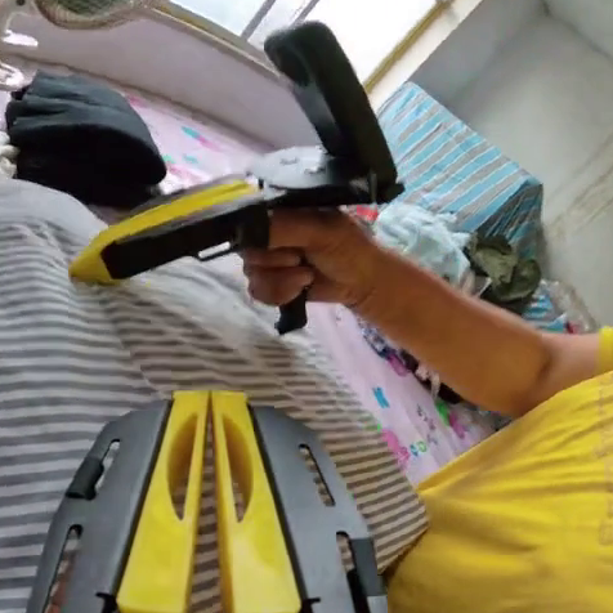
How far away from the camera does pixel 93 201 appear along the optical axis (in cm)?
79.9

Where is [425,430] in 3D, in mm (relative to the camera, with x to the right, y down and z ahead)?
(456, 425, 1288)

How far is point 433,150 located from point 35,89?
219.5 centimetres

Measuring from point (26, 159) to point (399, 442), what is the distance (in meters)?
1.270

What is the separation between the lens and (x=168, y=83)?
1875mm

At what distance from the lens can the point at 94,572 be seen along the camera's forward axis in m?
0.047

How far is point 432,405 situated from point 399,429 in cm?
39.2

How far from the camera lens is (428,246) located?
1485 mm

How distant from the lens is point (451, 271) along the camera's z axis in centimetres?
152.2

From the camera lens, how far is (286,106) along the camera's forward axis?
235.1 cm

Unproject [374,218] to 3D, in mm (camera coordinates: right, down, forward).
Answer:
(320, -408, 1720)

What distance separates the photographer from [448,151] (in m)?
2.242

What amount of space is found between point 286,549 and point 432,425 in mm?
1440

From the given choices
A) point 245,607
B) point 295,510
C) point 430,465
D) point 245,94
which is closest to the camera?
point 245,607

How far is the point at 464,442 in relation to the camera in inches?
59.13

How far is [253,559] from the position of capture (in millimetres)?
61

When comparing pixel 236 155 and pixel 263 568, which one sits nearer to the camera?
pixel 263 568

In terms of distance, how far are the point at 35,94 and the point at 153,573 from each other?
3.981 ft

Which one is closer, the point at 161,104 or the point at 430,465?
the point at 430,465

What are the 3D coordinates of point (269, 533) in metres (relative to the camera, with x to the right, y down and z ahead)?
(-0.006, 0.048, 0.068)

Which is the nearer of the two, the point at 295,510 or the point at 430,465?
the point at 295,510

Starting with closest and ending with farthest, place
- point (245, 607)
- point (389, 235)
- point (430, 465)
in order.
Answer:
point (245, 607) → point (430, 465) → point (389, 235)

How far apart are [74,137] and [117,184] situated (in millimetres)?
169
